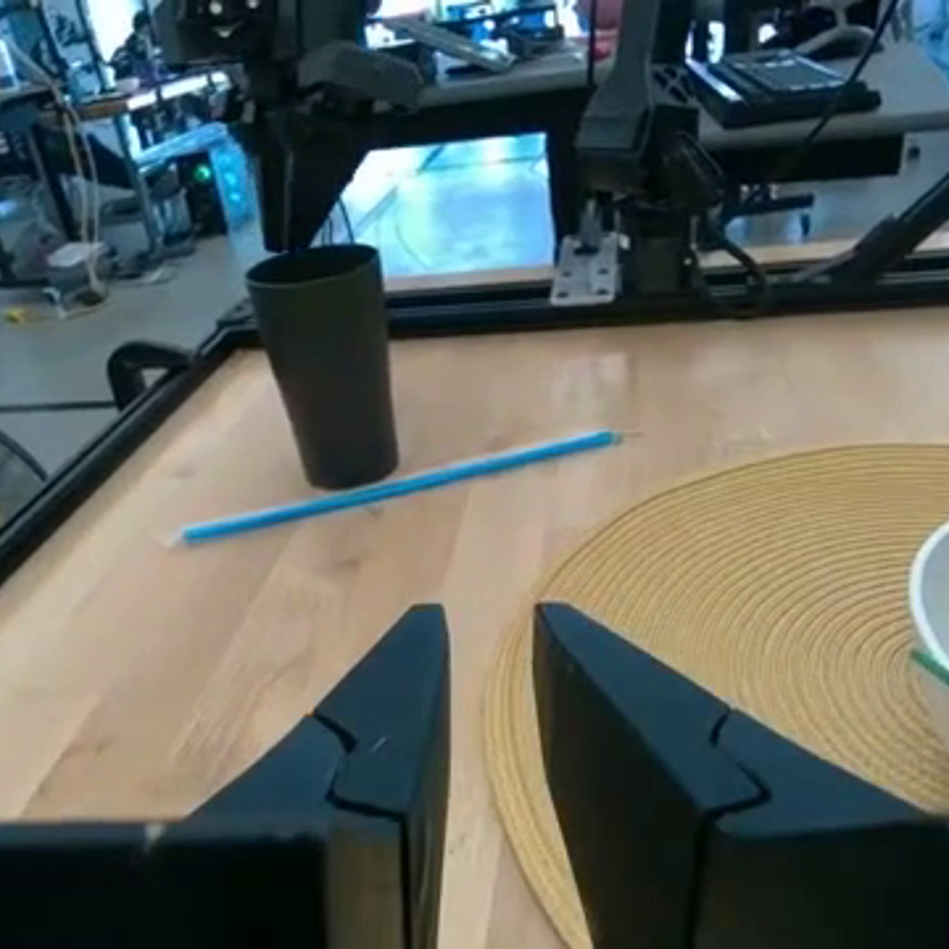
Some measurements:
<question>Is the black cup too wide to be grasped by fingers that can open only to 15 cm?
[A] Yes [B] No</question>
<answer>[B] No</answer>
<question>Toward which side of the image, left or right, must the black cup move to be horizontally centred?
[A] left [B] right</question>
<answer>[B] right</answer>
